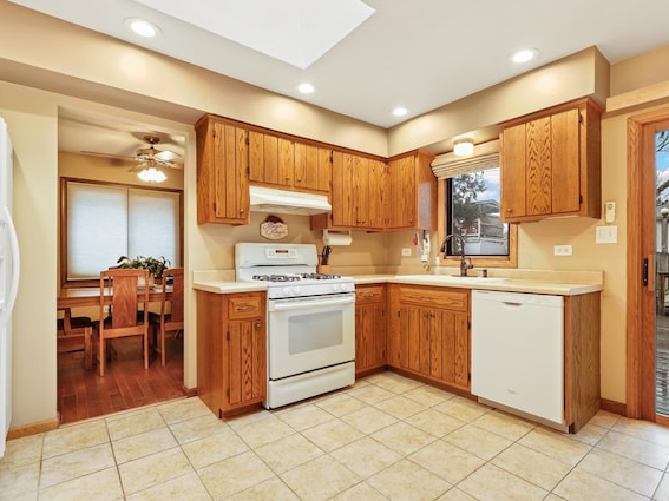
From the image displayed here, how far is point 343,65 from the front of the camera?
2720 millimetres

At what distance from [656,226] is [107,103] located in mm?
4032

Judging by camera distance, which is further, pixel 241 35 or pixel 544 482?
pixel 241 35

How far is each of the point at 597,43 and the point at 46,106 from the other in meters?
3.72

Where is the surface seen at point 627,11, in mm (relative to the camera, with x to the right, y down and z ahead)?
(1716, -1403, 2037)

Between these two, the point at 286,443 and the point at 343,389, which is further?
the point at 343,389

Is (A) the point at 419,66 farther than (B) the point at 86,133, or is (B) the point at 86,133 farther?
(B) the point at 86,133

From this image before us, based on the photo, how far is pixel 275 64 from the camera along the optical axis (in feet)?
8.76

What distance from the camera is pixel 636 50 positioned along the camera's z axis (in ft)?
7.89

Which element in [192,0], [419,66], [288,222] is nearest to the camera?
[192,0]

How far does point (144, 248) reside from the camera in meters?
5.58

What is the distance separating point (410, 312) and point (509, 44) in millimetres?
2217

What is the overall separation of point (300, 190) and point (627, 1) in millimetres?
2548

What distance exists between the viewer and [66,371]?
362 centimetres

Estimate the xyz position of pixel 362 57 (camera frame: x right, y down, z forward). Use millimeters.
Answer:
(210, -1419, 2606)

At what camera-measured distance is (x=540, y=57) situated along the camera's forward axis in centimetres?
251

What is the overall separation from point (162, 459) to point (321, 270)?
205 cm

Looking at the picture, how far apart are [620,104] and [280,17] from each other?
247cm

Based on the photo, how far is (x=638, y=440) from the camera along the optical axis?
2.14 meters

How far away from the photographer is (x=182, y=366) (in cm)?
387

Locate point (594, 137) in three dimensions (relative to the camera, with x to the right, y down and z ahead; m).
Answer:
(1.89, -0.82, 2.54)

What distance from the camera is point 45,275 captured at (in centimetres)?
246

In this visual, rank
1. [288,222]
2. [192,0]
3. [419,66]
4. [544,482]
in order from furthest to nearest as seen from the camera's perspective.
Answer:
[288,222]
[419,66]
[192,0]
[544,482]
